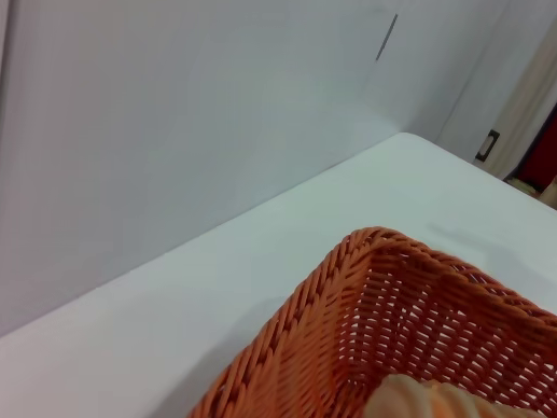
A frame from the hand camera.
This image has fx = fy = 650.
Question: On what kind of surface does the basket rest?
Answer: A smooth white surface

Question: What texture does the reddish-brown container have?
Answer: A woven, wicker-like texture

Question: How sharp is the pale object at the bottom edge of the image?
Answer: It is somewhat blurred

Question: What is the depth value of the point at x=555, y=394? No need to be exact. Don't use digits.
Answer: thirty-seven centimetres

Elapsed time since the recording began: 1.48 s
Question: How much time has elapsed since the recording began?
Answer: 1.48 s

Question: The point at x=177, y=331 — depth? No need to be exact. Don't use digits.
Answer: thirty-nine centimetres

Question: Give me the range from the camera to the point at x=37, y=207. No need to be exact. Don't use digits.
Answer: thirty-one centimetres

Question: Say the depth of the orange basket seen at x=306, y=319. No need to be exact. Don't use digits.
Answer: thirty-one centimetres

